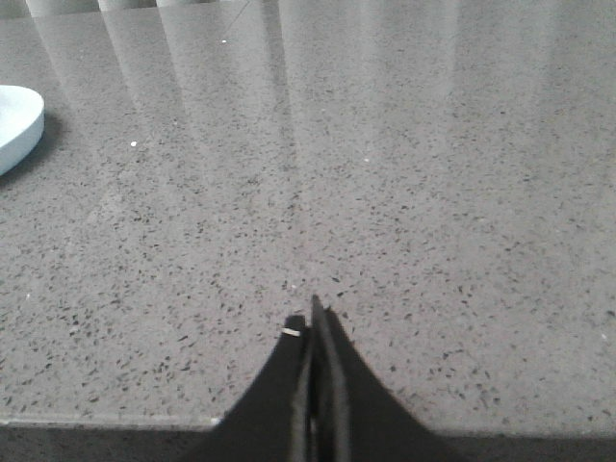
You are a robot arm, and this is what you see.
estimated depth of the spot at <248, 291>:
19.5 centimeters.
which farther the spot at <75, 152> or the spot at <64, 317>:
The spot at <75, 152>.
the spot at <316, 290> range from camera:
19.1 centimeters.
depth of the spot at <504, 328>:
16.7 centimeters.
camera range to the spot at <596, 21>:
44.3 centimeters.
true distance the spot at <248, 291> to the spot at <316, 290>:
2.8 centimeters.
